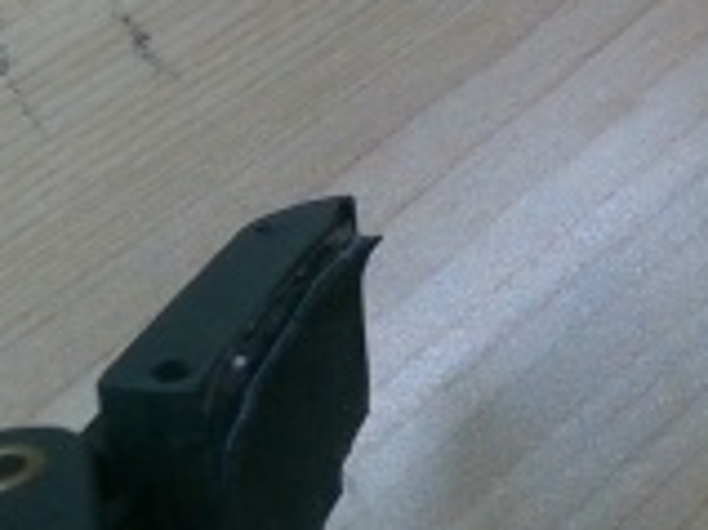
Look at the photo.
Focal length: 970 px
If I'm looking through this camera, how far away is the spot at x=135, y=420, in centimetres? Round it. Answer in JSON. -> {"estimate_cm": 7}
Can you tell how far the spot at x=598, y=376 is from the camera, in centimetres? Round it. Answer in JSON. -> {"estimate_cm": 14}
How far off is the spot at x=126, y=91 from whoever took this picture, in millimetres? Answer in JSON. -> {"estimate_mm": 170}
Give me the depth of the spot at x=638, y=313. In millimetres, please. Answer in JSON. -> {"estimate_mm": 141}
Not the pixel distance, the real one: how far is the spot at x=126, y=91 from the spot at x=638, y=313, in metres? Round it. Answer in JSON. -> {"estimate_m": 0.09}
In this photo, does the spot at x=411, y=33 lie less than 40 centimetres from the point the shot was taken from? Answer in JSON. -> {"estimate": true}
